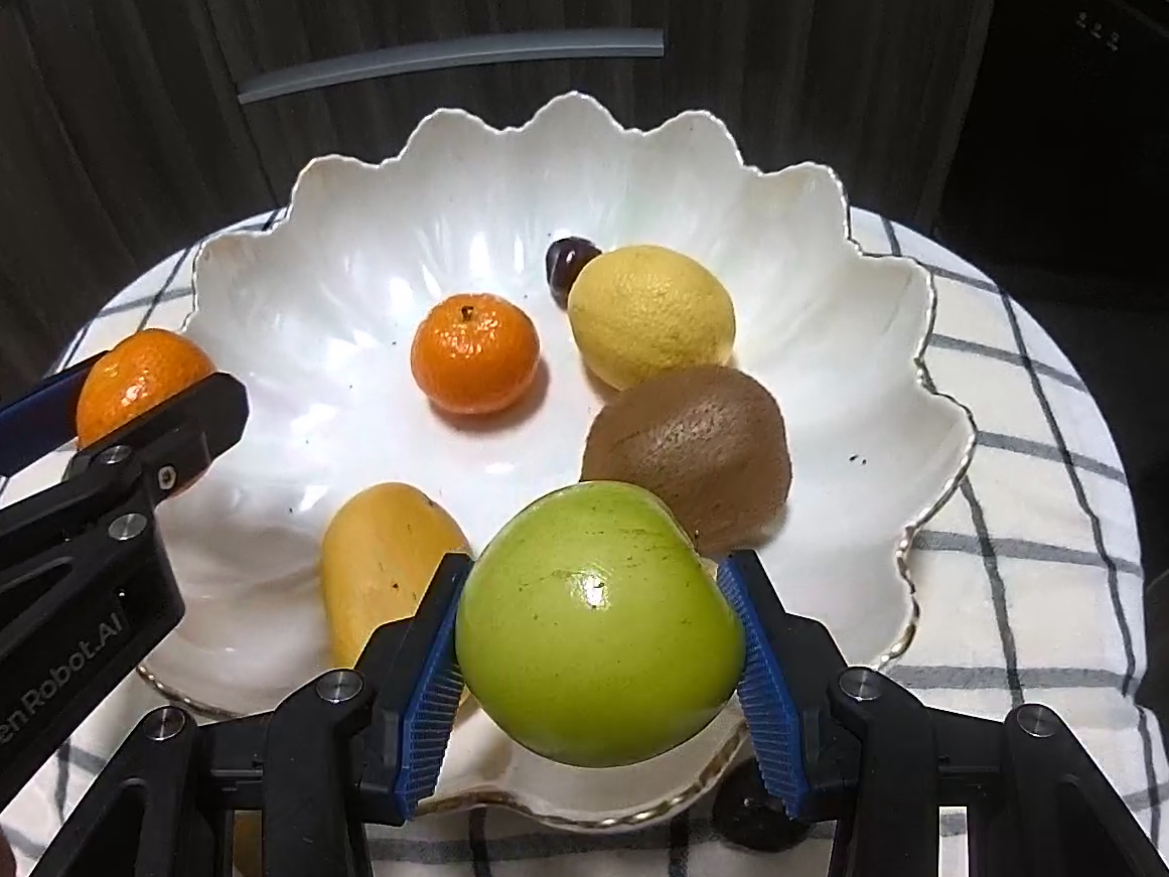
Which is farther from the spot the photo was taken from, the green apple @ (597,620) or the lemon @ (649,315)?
It would be the lemon.
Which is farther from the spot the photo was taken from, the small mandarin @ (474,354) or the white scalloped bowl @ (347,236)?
It would be the white scalloped bowl.
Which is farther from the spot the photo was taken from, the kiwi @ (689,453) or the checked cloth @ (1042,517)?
It would be the checked cloth.
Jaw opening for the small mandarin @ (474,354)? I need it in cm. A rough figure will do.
Around 5 cm, I'd say.
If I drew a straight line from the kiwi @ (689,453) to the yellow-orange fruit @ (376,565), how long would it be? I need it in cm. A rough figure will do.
Roughly 9 cm.
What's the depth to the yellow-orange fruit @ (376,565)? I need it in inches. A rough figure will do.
Depth: 6 in.
